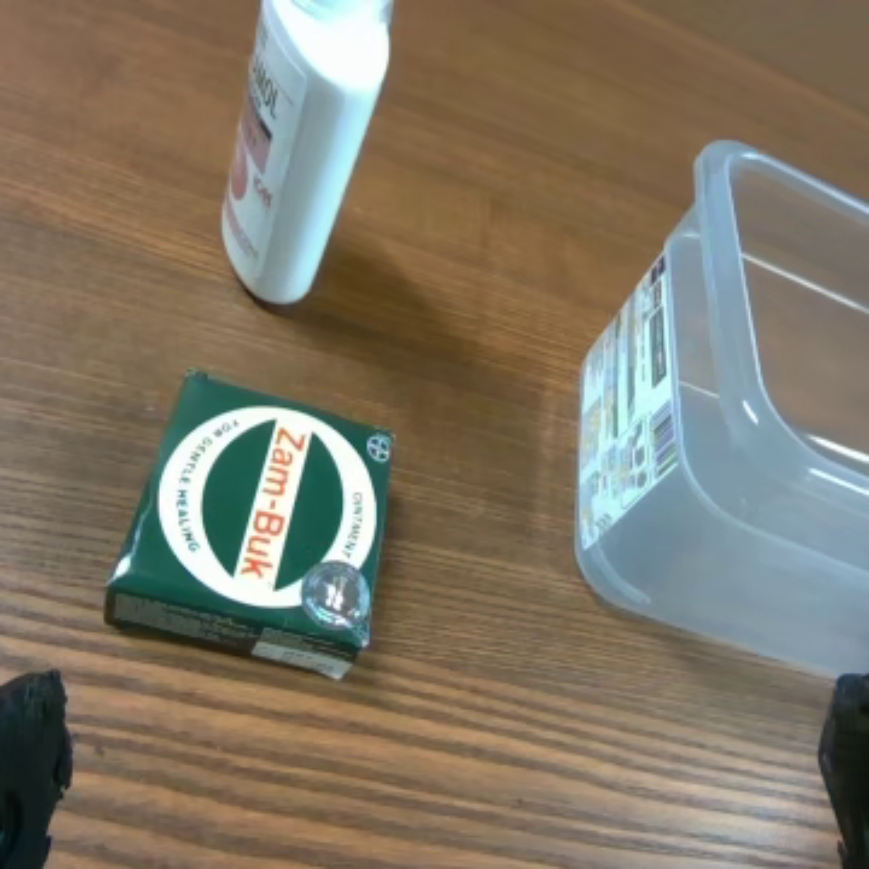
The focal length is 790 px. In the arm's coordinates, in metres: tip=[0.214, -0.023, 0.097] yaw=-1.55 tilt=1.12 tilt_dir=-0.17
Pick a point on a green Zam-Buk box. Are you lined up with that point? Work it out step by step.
Green Zam-Buk box: at (247, 568)
Where the gripper would land if it went straight down: (263, 843)
Gap right in the picture ≈ -0.017 m
Gap up in the picture ≈ 0.056 m
Picture right, in the arm's axes = (cos(yaw), sin(yaw)) = (cos(-1.55), sin(-1.55)) = (0.021, -1.000)
Picture up, in the arm's axes = (-sin(yaw), cos(yaw)) = (1.000, 0.021)
Move = gap right × picture right + gap up × picture up = -0.017 × (0.021, -1.000) + 0.056 × (1.000, 0.021) = (0.056, 0.018) m
Goal = tip + move = (0.214, -0.023) + (0.056, 0.018) = (0.270, -0.005) m
Distance to move = √(0.056² + 0.018²) = 0.059 m
Lined up (within 0.02 m)? 0.059 ≥ 0.02, so no
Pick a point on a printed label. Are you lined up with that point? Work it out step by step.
Printed label: at (628, 447)
Where the gripper would land if it went straight down: (263, 843)
Gap right in the picture ≈ 0.086 m
Gap up in the picture ≈ 0.107 m
Picture right, in the arm's axes = (cos(yaw), sin(yaw)) = (cos(-1.55), sin(-1.55)) = (0.021, -1.000)
Picture up, in the arm's axes = (-sin(yaw), cos(yaw)) = (1.000, 0.021)
Move = gap right × picture right + gap up × picture up = 0.086 × (0.021, -1.000) + 0.107 × (1.000, 0.021) = (0.109, -0.084) m
Goal = tip + move = (0.214, -0.023) + (0.109, -0.084) = (0.323, -0.107) m
Distance to move = √(0.109² + (-0.084)²) = 0.138 m
Lined up (within 0.02 m)? 0.138 ≥ 0.02, so no
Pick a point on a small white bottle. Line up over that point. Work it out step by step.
Small white bottle: at (290, 68)
Where the gripper would land if it went straight down: (263, 843)
Gap right in the picture ≈ -0.035 m, after correcting for the viewing angle (in raw pixels, the point is right of the landing spot)
Gap up in the picture ≈ 0.167 m
Picture right, in the arm's axes = (cos(yaw), sin(yaw)) = (cos(-1.55), sin(-1.55)) = (0.021, -1.000)
Picture up, in the arm's axes = (-sin(yaw), cos(yaw)) = (1.000, 0.021)
Move = gap right × picture right + gap up × picture up = -0.035 × (0.021, -1.000) + 0.167 × (1.000, 0.021) = (0.166, 0.039) m
Goal = tip + move = (0.214, -0.023) + (0.166, 0.039) = (0.380, 0.016) m
Distance to move = √(0.166² + 0.039²) = 0.171 m
Lined up before the move (within 0.02 m)? 0.171 ≥ 0.02, so no
